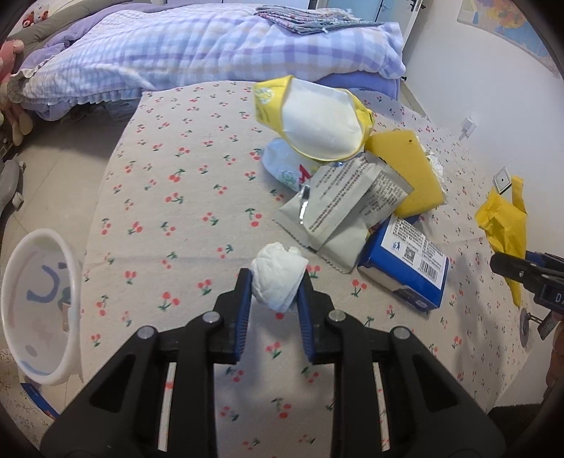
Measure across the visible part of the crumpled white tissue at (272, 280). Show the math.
Real size ≈ 3.3 cm
Opposite edges: (263, 304), (285, 249)
Size in pixels = √((285 − 263)² + (304 − 249)²) = 59 px
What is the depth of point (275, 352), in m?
0.133
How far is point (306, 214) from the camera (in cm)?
17.2
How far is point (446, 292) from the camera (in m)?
0.172
